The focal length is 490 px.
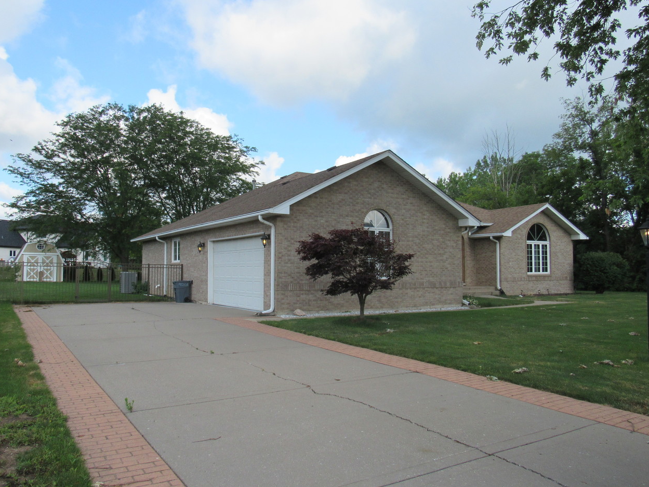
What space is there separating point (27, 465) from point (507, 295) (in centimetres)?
2301

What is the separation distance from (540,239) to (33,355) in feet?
79.8

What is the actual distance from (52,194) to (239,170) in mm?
14925

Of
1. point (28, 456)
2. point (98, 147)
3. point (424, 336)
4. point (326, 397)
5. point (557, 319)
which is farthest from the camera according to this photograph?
point (98, 147)

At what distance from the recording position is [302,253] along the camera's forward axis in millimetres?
13345

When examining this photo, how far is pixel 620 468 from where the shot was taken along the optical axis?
4054 millimetres

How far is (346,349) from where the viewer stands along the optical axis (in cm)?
930

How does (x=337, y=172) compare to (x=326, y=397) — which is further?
(x=337, y=172)

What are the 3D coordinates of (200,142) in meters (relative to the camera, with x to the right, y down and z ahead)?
(-10.36, -8.49, 40.43)

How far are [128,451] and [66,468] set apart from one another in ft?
1.81

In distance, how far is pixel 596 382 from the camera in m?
6.71

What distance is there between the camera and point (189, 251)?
20307 mm

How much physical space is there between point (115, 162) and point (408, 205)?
28.2 m

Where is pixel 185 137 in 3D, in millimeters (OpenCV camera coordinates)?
(-11442, -8742, 39777)

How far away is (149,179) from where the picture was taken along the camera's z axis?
38.6 metres

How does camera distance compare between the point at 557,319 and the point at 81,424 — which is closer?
the point at 81,424

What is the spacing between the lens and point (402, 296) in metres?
16.8

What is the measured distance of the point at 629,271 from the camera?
97.3 feet

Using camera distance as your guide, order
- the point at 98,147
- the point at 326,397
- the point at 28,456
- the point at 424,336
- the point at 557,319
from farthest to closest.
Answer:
the point at 98,147
the point at 557,319
the point at 424,336
the point at 326,397
the point at 28,456

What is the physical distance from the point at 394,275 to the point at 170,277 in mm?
13128

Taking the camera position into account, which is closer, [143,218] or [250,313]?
[250,313]

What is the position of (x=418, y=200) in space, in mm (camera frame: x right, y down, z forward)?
(3290, -1503, 17233)

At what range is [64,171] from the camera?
3683 centimetres
